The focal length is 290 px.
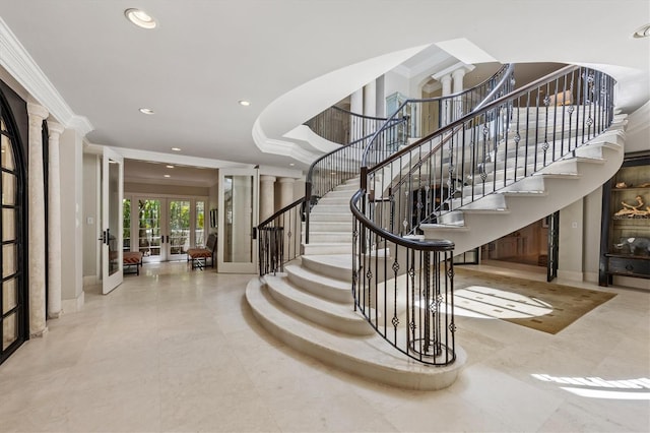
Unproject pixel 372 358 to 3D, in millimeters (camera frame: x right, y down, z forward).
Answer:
(375, 1126, 2324)

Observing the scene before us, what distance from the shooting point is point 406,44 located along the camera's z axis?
6.89 ft

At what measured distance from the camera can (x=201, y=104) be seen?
10.5 ft

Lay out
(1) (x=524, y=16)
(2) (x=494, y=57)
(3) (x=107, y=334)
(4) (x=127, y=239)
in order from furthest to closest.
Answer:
(4) (x=127, y=239), (3) (x=107, y=334), (2) (x=494, y=57), (1) (x=524, y=16)

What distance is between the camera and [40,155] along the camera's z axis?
3061mm

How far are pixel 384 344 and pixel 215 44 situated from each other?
8.96ft

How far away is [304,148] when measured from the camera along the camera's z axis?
19.8 feet

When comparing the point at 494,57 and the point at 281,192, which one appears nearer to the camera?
the point at 494,57

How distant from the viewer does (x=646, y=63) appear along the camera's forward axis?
2.66 metres

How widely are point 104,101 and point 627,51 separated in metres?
4.93

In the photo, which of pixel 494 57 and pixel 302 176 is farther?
pixel 302 176

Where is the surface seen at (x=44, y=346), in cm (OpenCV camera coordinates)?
(-275, 127, 286)

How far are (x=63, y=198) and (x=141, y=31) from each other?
290cm

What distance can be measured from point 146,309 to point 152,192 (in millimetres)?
6176

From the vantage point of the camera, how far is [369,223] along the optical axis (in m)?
2.61

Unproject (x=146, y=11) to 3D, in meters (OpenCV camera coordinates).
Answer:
(-1.07, -1.23, 1.76)

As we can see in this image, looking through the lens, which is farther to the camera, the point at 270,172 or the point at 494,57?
the point at 270,172

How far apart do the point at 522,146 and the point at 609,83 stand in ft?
3.76

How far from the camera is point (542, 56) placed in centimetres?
241

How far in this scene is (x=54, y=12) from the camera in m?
1.77

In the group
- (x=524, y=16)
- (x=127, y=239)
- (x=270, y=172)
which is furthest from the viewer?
(x=127, y=239)

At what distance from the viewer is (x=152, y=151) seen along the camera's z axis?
219 inches

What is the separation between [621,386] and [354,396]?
6.78ft
